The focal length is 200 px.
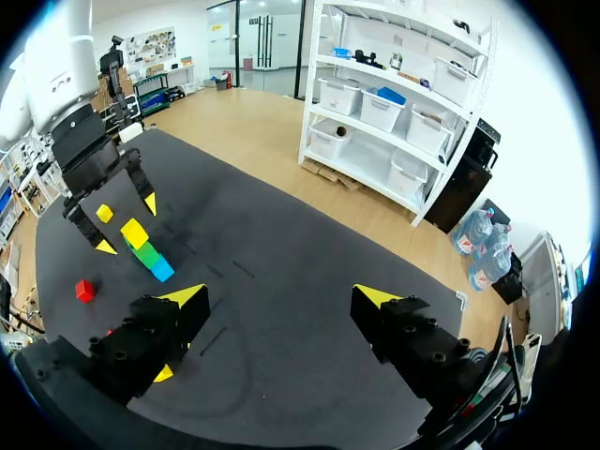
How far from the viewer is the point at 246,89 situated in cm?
318.6

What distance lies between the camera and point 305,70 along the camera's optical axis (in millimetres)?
2548

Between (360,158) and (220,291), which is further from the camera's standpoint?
(360,158)

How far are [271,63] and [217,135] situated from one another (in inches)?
78.42

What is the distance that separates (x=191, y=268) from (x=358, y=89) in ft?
4.344

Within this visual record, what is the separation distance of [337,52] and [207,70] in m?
3.402

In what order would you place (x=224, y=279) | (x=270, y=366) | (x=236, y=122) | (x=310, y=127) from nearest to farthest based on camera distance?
1. (x=270, y=366)
2. (x=224, y=279)
3. (x=310, y=127)
4. (x=236, y=122)

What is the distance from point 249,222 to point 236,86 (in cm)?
411.5

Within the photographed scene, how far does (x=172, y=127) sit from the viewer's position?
209.6 centimetres

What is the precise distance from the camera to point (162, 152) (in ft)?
1.684

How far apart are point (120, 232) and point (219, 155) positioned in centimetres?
153.8

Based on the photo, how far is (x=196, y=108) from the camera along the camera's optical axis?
2504 millimetres

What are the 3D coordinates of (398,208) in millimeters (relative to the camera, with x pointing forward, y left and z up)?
(1401, -880, 81)

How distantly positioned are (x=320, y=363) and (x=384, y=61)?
71.04 inches

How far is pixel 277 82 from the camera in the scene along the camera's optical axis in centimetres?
291.3

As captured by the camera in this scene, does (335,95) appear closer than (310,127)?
Yes

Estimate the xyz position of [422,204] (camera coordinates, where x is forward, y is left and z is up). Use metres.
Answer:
(1.235, -1.004, 0.104)

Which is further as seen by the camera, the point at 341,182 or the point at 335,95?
the point at 341,182

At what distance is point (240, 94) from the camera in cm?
295.5

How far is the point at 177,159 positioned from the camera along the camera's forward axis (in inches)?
19.12

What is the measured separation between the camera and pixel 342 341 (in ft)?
0.762

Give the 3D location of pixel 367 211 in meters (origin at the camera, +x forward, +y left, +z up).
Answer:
(1.360, -0.573, 0.054)

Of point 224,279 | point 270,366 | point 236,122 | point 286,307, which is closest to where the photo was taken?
point 270,366
